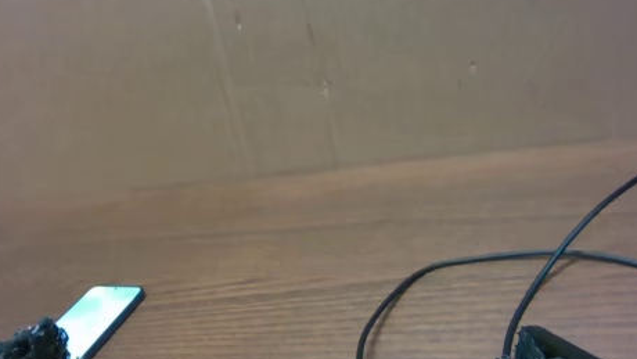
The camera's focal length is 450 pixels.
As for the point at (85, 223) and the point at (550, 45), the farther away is the point at (85, 223).
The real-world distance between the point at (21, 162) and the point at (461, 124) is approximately seven hundred eighty millimetres.
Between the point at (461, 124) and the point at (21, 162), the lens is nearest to the point at (461, 124).
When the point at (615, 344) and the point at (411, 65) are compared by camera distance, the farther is the point at (411, 65).
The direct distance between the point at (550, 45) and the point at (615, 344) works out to three hundred fifty-six millimetres.
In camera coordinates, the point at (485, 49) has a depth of five hundred forty-seven millimetres.
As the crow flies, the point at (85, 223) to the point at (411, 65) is five hundred thirty-six millimetres.
